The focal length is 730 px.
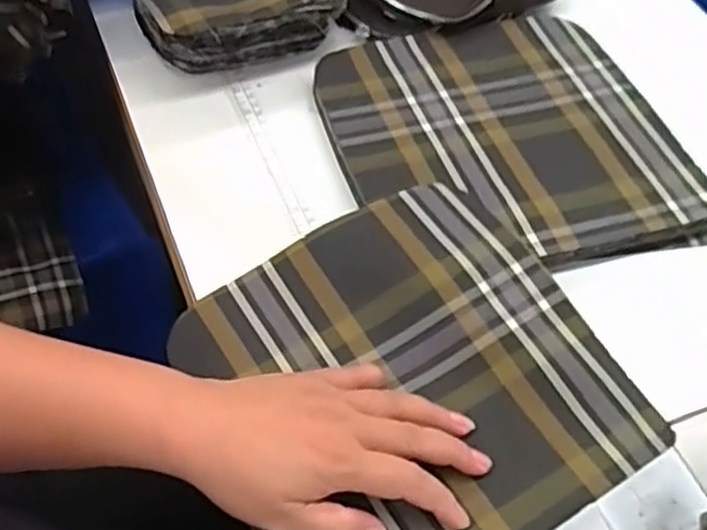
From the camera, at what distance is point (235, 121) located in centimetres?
57.6

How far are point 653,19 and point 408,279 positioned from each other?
458 mm

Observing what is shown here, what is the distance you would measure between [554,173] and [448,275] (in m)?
0.128

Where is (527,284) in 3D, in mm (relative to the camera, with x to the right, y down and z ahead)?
(112, 13, 498)

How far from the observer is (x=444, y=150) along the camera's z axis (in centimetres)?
55.9

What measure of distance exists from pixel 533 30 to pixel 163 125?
1.083 feet

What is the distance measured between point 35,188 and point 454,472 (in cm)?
56.4

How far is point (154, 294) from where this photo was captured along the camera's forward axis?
71.0 centimetres

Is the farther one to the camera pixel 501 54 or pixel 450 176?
pixel 501 54

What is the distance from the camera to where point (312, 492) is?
382mm

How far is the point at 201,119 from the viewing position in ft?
1.886

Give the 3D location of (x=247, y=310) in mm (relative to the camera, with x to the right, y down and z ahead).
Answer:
(-71, 30, 478)

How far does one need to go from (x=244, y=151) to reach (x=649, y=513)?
1.240 ft

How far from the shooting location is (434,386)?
464 mm

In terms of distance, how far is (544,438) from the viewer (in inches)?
17.85

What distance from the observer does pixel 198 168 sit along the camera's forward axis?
59.1cm

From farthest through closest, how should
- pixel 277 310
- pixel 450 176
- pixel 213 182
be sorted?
pixel 213 182 → pixel 450 176 → pixel 277 310

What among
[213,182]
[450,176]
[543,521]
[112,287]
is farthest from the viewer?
[112,287]

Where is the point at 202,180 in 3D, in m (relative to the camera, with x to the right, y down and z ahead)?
(-0.127, -0.070, 0.597)

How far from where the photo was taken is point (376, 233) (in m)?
0.497

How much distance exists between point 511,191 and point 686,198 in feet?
0.420

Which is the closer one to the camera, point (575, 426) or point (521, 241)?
point (575, 426)
